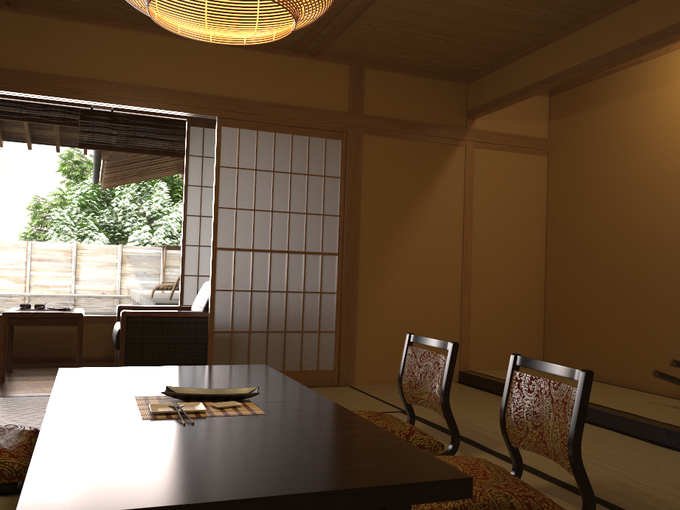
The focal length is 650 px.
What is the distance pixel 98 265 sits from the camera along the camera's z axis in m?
11.7

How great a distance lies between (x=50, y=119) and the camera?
5.88 metres

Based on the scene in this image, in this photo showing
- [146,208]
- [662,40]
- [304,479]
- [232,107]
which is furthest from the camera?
[146,208]

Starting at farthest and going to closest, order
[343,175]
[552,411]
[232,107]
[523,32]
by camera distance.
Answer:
[343,175]
[232,107]
[523,32]
[552,411]

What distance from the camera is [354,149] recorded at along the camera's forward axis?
5024 millimetres

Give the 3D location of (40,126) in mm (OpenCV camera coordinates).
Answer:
(-3224, -1384, 7059)

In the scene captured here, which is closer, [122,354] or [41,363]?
[122,354]

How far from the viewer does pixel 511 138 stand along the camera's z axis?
5530mm

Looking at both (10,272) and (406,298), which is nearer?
(406,298)

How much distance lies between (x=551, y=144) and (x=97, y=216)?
502 inches

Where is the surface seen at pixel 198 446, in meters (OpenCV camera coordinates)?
(-0.38, 0.52, 1.77)

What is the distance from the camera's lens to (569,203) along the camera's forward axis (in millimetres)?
5397

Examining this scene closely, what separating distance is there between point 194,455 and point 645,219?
399 centimetres

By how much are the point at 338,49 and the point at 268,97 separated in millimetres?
623

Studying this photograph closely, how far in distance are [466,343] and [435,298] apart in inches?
18.4

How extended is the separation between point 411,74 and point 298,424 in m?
3.78

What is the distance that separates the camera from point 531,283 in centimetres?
560

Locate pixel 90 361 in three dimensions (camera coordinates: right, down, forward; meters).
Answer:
(-2.22, 0.95, 5.84)

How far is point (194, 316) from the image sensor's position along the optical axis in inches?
194

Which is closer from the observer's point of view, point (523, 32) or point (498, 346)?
point (523, 32)

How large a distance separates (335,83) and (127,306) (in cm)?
250

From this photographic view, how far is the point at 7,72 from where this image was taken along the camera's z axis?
13.7 ft

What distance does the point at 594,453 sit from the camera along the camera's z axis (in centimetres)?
320
